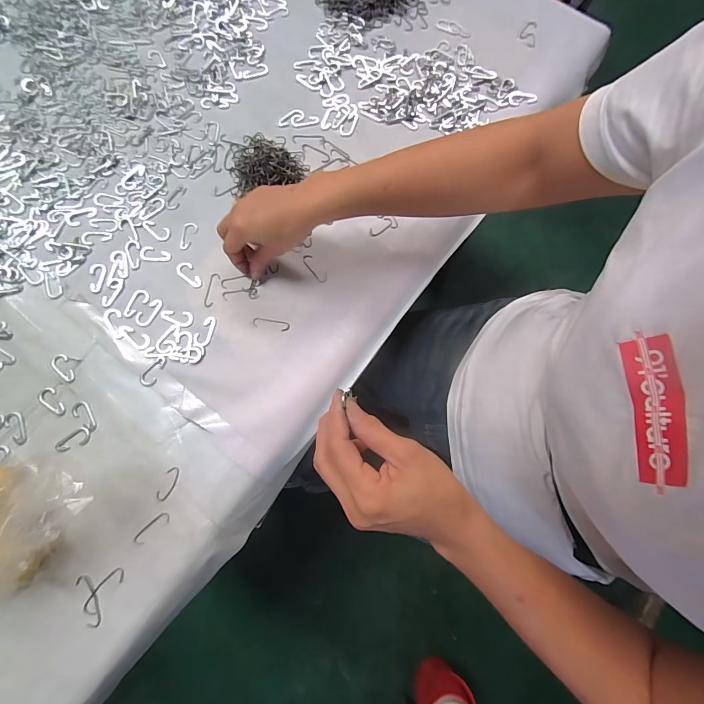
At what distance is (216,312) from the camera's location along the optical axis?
0.411 metres

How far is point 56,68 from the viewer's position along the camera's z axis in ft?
1.586

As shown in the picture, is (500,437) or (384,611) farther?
(384,611)

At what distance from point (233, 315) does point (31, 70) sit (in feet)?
1.524

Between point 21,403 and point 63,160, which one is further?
point 63,160

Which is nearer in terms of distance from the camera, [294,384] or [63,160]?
[294,384]

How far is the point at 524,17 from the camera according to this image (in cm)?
50.0

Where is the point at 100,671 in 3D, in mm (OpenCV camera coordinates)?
(-239, 303, 329)

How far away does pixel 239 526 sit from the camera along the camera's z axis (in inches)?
14.88

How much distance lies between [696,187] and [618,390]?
115mm

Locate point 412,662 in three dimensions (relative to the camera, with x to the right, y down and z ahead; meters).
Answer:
(0.176, 0.905, 1.012)

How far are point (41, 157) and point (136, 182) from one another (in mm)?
135

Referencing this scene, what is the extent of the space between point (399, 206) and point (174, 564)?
0.423 m

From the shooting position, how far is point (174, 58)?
485 millimetres

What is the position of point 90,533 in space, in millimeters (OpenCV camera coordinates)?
(-268, 187, 357)

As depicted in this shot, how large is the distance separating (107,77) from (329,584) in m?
1.308

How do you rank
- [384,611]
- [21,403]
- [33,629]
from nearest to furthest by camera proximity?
[33,629]
[21,403]
[384,611]

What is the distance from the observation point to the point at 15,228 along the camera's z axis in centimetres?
43.3

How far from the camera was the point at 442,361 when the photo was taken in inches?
18.14

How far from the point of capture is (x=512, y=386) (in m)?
0.349

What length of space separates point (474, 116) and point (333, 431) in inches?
18.64

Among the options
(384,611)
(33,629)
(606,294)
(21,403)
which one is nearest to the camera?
(606,294)

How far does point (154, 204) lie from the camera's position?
43.9cm
